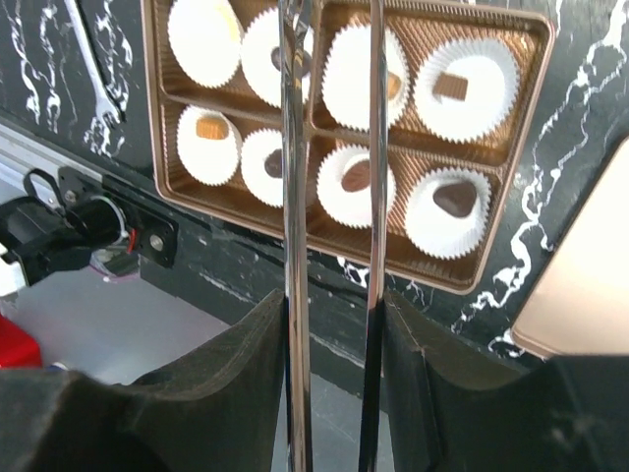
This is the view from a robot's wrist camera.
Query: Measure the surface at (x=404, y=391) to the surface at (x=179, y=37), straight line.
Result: approx. 38.9 cm
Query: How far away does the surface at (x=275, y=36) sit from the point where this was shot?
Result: approx. 35.7 cm
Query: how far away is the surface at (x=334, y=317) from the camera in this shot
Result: approx. 47.6 cm
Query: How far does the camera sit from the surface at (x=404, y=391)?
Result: approx. 9.0 cm
